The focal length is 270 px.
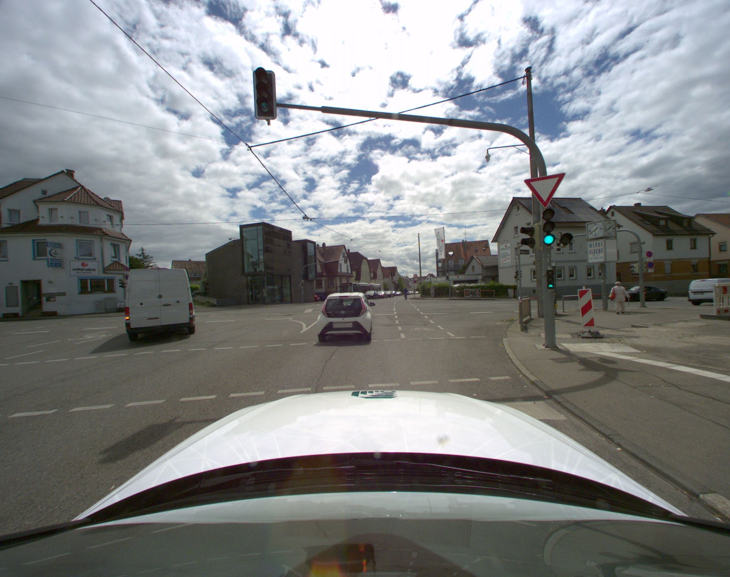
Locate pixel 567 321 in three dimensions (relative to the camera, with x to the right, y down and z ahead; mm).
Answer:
(8100, 1399, 11195)

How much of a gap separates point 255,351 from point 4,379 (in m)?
4.77

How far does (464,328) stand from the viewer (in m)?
10.6

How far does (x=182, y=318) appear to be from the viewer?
9.61 meters

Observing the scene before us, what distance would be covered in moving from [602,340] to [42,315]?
3874 centimetres

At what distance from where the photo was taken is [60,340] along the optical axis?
11.0 meters

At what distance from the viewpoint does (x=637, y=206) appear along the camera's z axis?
126ft

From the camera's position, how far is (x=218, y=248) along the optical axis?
40.6m

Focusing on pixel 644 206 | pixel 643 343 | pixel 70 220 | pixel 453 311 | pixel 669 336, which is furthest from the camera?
pixel 644 206

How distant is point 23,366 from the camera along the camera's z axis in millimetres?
6851

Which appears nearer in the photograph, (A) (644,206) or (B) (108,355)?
(B) (108,355)

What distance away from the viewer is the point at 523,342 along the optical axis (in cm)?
714

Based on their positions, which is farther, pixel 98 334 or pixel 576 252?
pixel 576 252

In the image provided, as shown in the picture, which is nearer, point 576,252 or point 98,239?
point 98,239

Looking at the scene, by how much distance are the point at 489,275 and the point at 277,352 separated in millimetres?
43688

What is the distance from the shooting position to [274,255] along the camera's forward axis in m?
33.9

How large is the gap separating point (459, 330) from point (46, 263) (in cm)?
3537

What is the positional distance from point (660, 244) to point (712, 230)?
14.8 metres

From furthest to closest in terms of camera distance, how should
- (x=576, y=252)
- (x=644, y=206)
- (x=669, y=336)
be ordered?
(x=644, y=206), (x=576, y=252), (x=669, y=336)

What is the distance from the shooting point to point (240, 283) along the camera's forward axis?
3435 cm

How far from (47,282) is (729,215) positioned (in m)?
84.3

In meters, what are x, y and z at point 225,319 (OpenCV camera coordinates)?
(-8.36, 1.86, 15.77)

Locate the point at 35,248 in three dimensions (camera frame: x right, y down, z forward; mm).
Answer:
(-29834, -3387, 24325)
